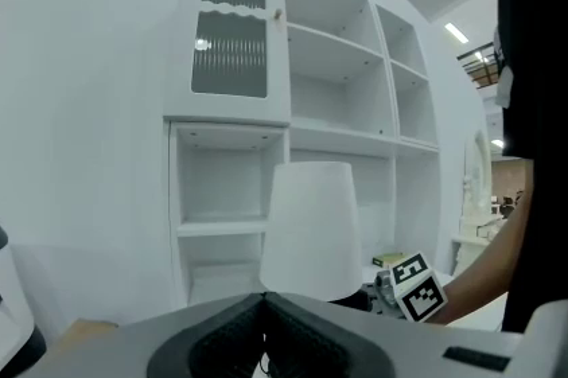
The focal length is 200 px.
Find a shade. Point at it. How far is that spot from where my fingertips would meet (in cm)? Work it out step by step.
Where the fingertips would meet: at (279, 296), depth: about 11.0 cm
Shade: at (311, 256), depth: about 25.1 cm
Ahead = object depth - fingertip depth = 25.1 - 11.0 = 14.1 cm
Right of the fingertips: about 5.0 cm
Down from the fingertips: about 1.4 cm
Distance = sqrt(ahead^2 + right^2 + down^2) = sqrt(14.1^2 + 5.0^2 + 1.4^2) = 15.0 cm
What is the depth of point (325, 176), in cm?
25.3
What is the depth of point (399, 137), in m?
0.594
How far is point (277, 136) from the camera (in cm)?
50.4
